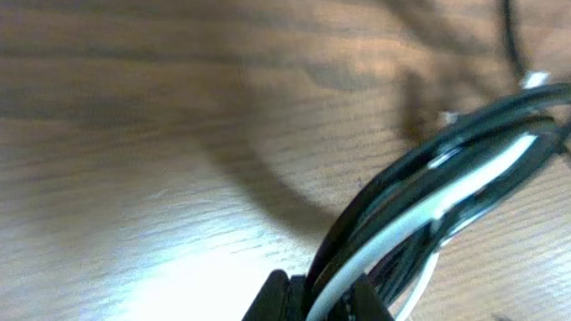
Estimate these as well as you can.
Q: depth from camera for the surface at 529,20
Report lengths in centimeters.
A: about 17.9 centimeters
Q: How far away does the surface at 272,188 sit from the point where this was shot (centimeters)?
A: about 15.0 centimeters
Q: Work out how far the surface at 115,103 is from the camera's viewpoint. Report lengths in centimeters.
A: about 13.3 centimeters
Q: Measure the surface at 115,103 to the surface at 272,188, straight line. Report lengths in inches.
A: about 2.4 inches
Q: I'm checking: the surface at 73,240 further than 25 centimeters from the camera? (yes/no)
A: no
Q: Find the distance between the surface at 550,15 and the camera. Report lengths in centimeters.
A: about 18.3 centimeters
